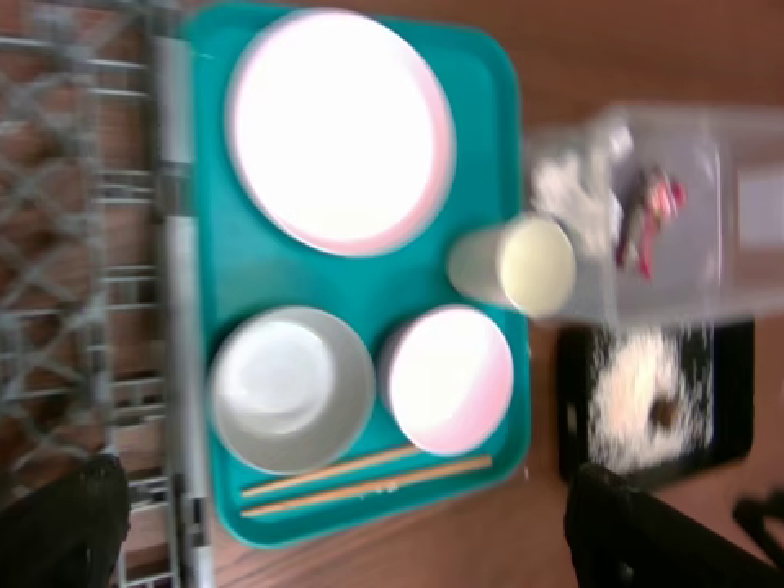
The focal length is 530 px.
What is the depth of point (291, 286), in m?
0.42
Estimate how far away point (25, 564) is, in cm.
6.6
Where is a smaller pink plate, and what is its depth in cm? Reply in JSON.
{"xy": [448, 368], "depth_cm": 46.7}
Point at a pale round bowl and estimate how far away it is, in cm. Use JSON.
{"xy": [291, 376], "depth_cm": 42.1}
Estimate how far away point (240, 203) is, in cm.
40.1
